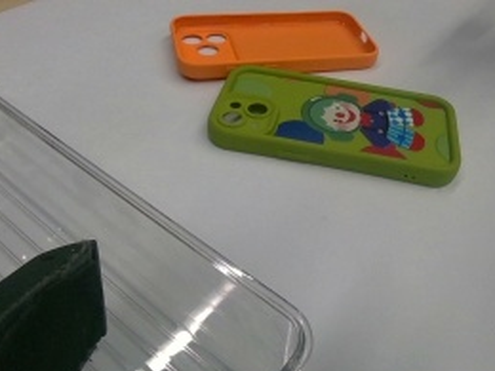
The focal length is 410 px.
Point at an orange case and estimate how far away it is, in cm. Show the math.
Location: (311, 40)
Edges: (176, 48), (370, 39)
Span in the image = √((370 − 176)² + (48 − 39)²) = 194 px
Real span ≈ 15.3 cm
Depth = focal length × real span / span in the image = 410 × 15.3 / 194 = 32.3 cm
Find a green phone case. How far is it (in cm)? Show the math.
Location: (368, 128)
Edges: (215, 101), (457, 145)
Span in the image = √((457 − 215)² + (145 − 101)²) = 246 px
Real span ≈ 15.0 cm
Depth = focal length × real span / span in the image = 410 × 15.0 / 246 = 25.0 cm
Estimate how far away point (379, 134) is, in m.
0.250
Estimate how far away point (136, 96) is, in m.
0.278
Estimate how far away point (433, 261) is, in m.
0.208
